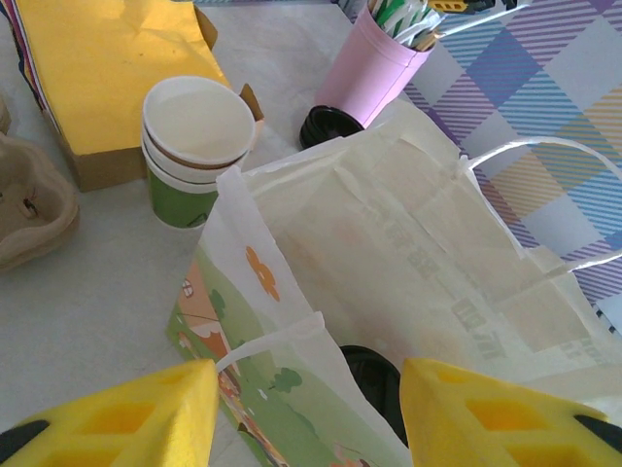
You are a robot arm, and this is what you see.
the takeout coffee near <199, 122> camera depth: 303 millimeters
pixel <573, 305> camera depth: 203 millimeters
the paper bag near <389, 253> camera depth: 278 millimeters
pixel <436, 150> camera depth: 215 millimeters
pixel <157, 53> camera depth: 447 millimeters
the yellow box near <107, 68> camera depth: 412 millimeters
